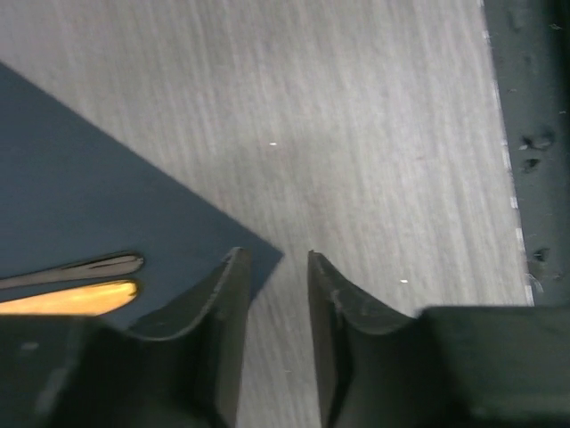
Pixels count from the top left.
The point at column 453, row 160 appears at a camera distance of 16 centimeters.
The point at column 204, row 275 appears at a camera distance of 18 centimeters.
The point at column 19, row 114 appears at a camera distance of 18 centimeters.
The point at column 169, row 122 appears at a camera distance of 17 centimeters.
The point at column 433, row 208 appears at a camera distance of 17 centimeters.
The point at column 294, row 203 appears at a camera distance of 17 centimeters.
